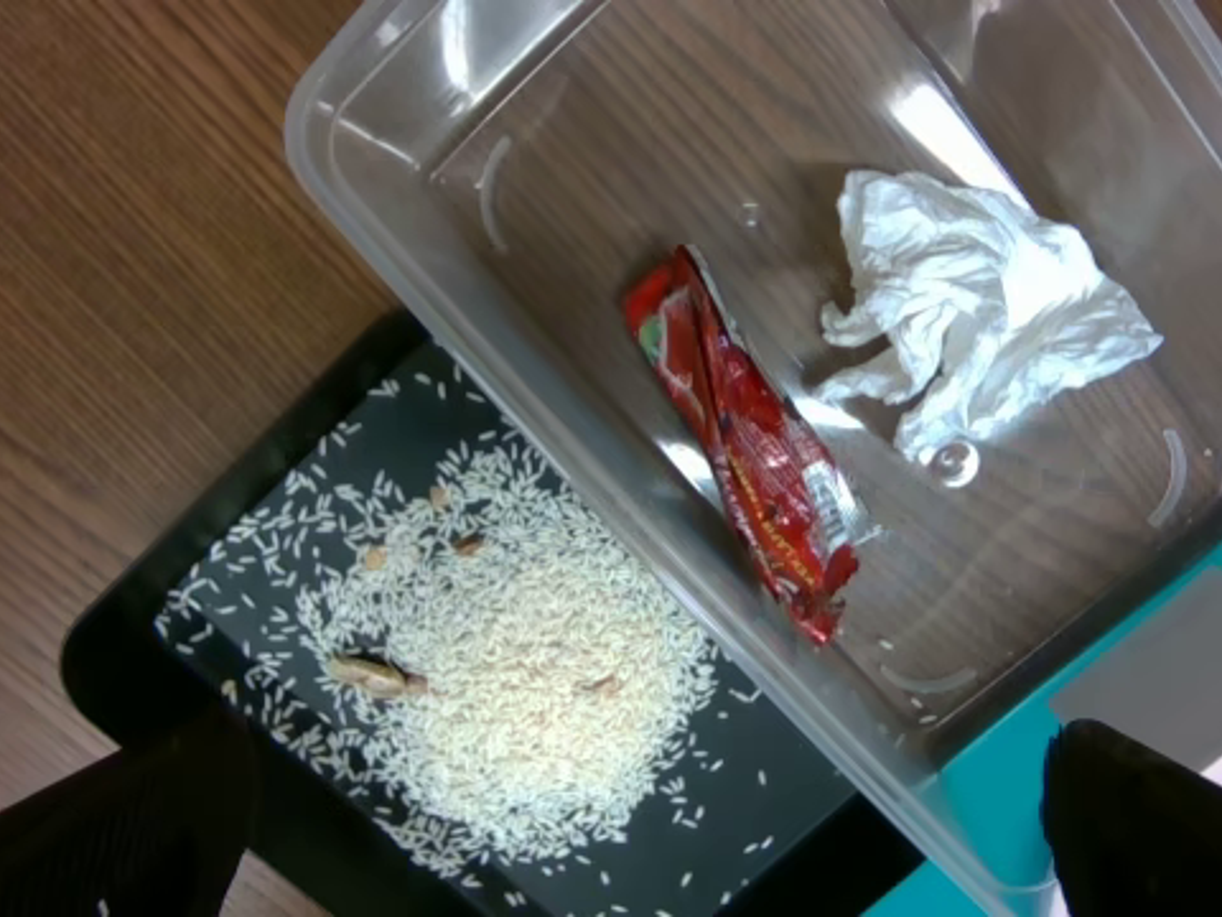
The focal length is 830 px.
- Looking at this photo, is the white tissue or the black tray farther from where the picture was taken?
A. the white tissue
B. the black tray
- B. the black tray
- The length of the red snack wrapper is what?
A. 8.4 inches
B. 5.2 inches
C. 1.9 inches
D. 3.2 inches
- B. 5.2 inches
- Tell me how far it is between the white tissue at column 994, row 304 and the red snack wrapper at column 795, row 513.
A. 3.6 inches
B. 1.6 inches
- A. 3.6 inches
